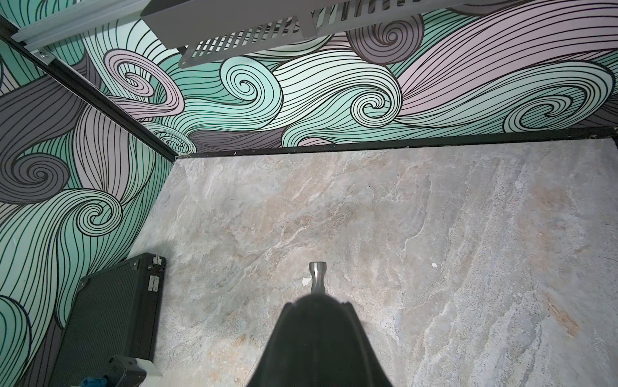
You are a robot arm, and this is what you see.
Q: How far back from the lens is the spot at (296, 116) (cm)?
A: Approx. 56.2 centimeters
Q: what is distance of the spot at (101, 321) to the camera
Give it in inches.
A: Approx. 18.8 inches
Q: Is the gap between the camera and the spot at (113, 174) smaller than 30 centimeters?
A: No
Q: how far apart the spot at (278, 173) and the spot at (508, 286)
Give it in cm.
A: Approx. 52.3 centimeters
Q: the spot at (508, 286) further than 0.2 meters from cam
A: Yes
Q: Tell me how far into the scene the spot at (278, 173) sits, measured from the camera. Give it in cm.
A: Approx. 60.4 centimeters
